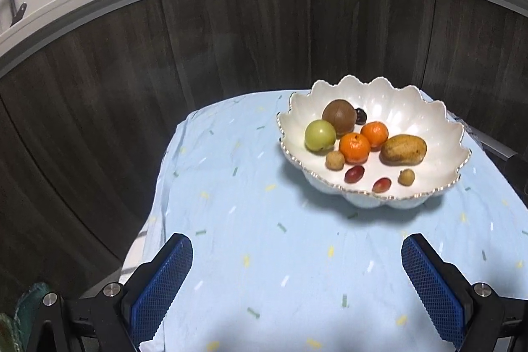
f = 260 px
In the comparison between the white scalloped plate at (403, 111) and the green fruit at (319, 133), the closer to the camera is the green fruit.
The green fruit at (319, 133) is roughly 0.05 meters across.
